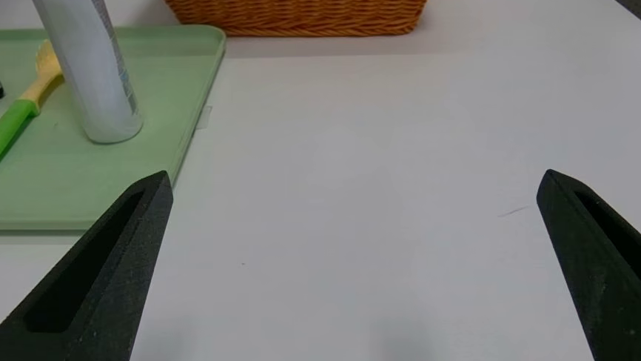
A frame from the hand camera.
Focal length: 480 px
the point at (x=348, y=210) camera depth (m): 0.27
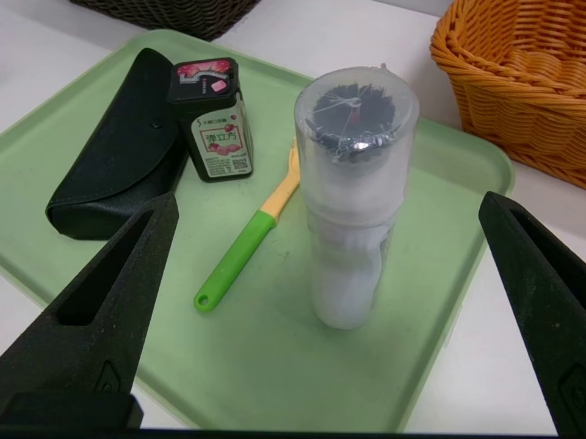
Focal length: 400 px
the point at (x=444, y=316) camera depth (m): 0.23
